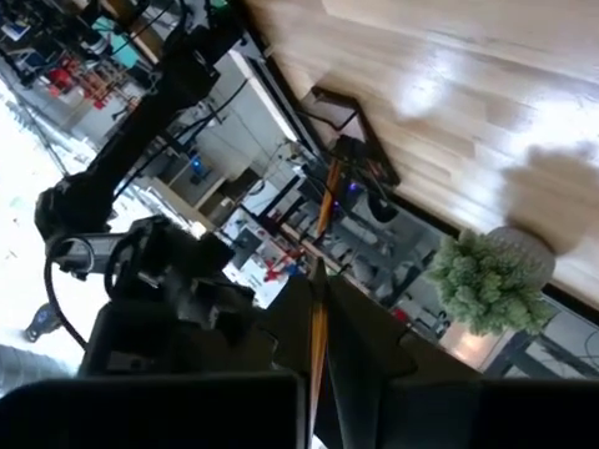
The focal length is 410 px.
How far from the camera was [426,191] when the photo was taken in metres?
0.662

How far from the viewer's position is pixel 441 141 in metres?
0.504

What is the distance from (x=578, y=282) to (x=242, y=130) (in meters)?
4.898

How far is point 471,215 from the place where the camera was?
2.011 ft

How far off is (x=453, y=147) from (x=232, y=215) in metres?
4.481

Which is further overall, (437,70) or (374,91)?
(374,91)

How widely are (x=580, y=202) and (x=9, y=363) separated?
116.13 inches

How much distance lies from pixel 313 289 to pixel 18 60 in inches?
126.10

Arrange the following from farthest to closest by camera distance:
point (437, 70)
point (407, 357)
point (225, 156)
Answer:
point (225, 156), point (437, 70), point (407, 357)

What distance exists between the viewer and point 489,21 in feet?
1.006

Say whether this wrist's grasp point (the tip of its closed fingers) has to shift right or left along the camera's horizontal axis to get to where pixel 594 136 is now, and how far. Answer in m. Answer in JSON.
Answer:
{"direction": "right", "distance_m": 0.226}

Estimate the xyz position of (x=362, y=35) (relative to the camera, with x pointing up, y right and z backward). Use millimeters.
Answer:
(205, 68, -439)

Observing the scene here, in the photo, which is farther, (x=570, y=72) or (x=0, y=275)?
(x=0, y=275)

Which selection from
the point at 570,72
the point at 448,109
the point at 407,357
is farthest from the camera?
the point at 448,109

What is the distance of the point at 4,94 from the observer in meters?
4.393

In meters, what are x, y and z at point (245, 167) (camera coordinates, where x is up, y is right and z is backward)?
(0.734, -0.706, -5.227)

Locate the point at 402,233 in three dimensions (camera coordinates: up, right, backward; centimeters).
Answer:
(-8.8, 96.5, -382.7)

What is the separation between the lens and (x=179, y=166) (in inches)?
207.07

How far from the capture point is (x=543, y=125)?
354 millimetres

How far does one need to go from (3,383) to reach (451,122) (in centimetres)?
279.0

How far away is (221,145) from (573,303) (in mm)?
5061

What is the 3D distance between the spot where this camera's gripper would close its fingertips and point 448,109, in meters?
0.386

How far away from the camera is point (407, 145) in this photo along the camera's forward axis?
58.0 cm

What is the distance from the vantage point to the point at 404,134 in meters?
0.558

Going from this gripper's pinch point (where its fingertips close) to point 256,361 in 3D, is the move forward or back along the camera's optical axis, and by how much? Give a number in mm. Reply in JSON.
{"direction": "back", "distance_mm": 49}

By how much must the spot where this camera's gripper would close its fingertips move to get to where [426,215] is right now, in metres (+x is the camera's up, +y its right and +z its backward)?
(0.037, 0.222, -0.631)

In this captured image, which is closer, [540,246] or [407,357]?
[407,357]
